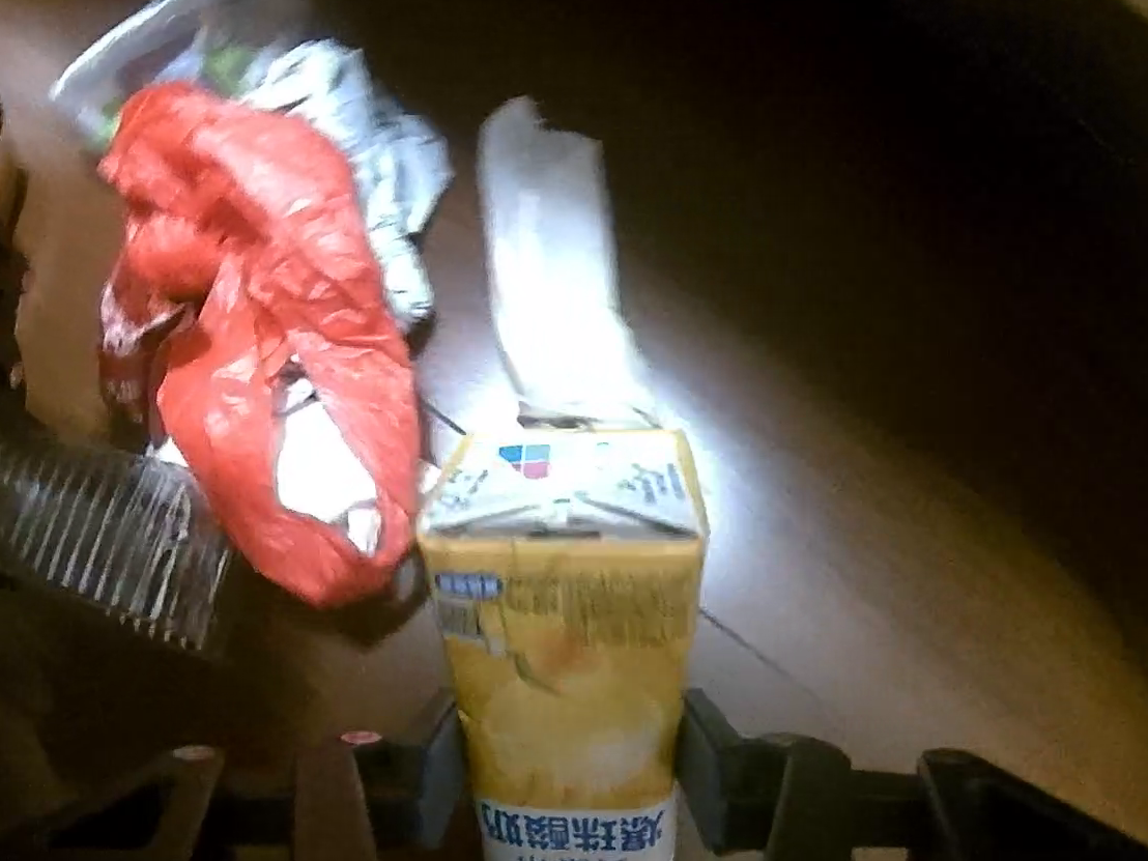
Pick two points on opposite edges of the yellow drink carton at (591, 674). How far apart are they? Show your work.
Real size: about 3.4 cm
Endpoints: (453, 674), (685, 674)
Size in the image = 685 - 453 = 232 px
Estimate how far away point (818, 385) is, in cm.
25.8
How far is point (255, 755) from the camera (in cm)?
24.6
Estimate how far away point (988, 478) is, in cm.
25.1
